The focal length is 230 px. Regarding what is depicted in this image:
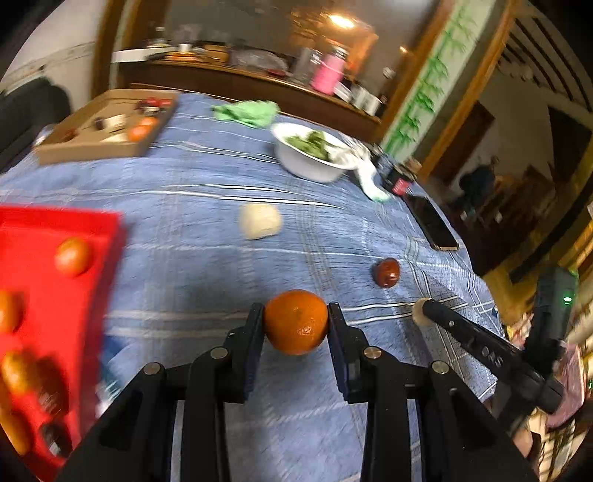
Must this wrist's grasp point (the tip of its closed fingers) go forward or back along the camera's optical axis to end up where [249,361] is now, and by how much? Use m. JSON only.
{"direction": "back", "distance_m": 0.052}

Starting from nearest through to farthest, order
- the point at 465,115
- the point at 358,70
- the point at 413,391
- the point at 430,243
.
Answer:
the point at 413,391 < the point at 430,243 < the point at 465,115 < the point at 358,70

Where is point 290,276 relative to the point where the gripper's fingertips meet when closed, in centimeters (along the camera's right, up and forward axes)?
(-0.4, 0.9, 8.8)

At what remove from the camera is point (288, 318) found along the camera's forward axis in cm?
10.7

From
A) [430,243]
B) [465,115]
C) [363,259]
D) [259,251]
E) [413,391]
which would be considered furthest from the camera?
[465,115]

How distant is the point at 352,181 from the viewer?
0.403m

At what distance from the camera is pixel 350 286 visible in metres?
0.238

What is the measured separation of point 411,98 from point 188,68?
2.941ft

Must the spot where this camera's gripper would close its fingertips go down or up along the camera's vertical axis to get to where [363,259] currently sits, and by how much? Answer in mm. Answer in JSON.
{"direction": "up", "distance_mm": 23}

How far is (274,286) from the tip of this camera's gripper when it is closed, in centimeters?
7.7

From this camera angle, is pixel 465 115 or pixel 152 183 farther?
pixel 465 115

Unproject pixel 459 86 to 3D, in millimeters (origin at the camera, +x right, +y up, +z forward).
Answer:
(673, 670, 568)

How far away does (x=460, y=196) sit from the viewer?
239.1 cm

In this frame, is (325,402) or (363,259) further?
(363,259)

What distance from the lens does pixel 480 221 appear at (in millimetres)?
2418

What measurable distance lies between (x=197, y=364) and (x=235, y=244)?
0.522ft

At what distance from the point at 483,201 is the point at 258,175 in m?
3.081

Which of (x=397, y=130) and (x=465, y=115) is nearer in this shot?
(x=465, y=115)

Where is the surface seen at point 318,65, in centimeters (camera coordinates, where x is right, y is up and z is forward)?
(7.9, 62.7, 58.6)

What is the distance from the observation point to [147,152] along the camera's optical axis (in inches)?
10.51

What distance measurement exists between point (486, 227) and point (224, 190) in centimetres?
342.7

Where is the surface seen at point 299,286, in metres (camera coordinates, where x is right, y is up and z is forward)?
(0.004, -0.035, 0.216)

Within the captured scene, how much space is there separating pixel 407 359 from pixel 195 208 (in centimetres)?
27.8

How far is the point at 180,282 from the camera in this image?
173mm

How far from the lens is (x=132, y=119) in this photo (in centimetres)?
31.0

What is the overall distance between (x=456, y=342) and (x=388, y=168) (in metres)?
0.425

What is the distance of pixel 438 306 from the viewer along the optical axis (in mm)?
185
